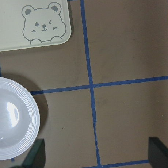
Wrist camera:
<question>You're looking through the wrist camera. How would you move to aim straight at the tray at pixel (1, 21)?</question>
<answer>225 mm to the left, 178 mm up.</answer>
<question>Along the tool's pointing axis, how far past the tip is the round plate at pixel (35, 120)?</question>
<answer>282 mm.</answer>
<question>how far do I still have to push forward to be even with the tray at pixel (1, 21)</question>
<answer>304 mm.</answer>
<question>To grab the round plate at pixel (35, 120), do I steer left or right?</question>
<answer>Left.</answer>
